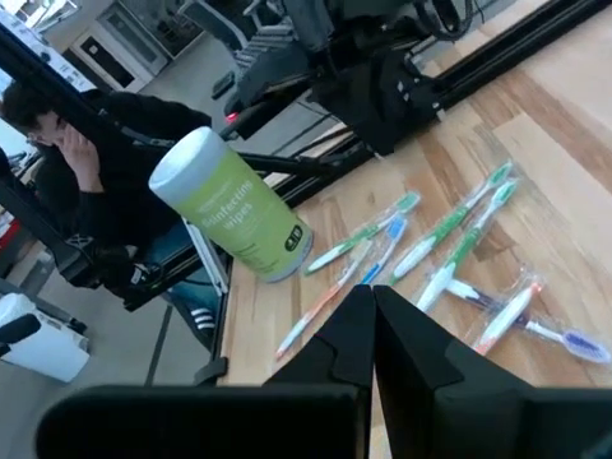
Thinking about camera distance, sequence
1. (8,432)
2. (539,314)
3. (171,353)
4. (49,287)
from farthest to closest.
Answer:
(49,287), (8,432), (171,353), (539,314)

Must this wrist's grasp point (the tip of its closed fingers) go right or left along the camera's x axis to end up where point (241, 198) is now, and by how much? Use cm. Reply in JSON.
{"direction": "left", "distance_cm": 9.7}

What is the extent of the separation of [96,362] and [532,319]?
10.725ft

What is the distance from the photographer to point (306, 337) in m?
0.496

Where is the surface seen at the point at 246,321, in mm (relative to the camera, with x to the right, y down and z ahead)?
(-83, 131, 591)

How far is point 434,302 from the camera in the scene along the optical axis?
40.6 cm

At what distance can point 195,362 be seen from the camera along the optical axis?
2.263 m

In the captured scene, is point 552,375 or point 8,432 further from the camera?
point 8,432

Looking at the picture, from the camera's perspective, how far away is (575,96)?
45.7 centimetres

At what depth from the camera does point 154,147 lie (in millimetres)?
634

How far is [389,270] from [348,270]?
0.061m

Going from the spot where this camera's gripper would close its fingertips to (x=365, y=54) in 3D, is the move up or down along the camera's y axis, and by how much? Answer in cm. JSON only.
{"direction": "up", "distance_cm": 15.4}

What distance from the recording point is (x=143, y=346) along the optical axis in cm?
274.0

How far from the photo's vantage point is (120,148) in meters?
0.627

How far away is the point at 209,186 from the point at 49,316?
3166mm

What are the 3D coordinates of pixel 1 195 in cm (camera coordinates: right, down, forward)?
(-50.9, -5.7, 72.5)

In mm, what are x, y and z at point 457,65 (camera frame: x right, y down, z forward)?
(236, -256, 631)

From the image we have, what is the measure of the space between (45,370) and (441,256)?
329.7 cm

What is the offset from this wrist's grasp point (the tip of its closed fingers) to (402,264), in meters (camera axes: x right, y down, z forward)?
(0.091, 0.020, 0.351)

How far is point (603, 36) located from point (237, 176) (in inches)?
19.24

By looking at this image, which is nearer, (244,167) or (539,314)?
(539,314)

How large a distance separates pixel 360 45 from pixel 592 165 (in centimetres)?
26.4

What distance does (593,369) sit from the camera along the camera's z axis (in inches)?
11.17

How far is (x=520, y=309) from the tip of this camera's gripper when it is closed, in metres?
0.281

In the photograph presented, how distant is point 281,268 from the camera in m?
0.585

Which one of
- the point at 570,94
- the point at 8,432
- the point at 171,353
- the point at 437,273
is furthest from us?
the point at 8,432
